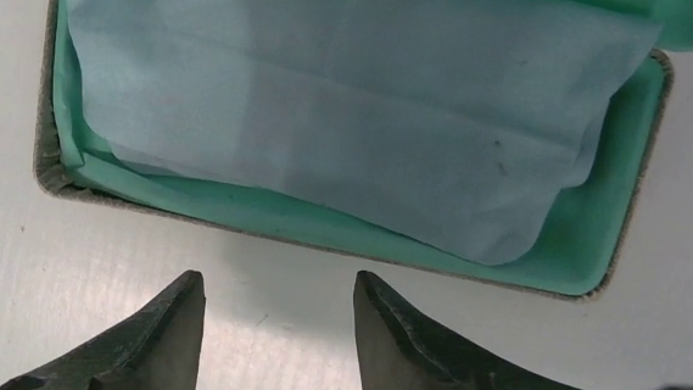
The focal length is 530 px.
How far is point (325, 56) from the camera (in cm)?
13.7
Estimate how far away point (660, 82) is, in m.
0.129
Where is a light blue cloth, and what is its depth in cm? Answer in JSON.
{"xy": [368, 89], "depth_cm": 13.9}
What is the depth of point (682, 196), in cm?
14.7
